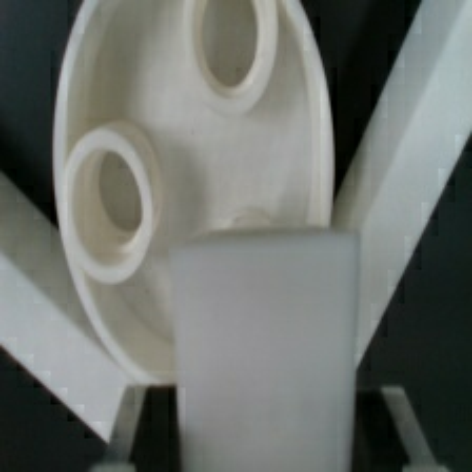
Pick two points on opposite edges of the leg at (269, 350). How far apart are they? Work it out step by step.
Actual span ≈ 3.5 cm
Endpoints: (178, 350), (352, 350)
Apparent span = 352 − 178 = 174 px
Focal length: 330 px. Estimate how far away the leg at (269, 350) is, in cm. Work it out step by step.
Depth = focal length × actual span ÷ apparent span = 330 × 3.5 ÷ 174 = 6.6 cm
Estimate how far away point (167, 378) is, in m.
0.133
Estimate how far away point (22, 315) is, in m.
0.124
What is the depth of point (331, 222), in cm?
13.9
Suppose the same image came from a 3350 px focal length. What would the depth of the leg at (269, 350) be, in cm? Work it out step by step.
Depth = focal length × actual span ÷ apparent span = 3350 × 3.5 ÷ 174 = 67.4 cm
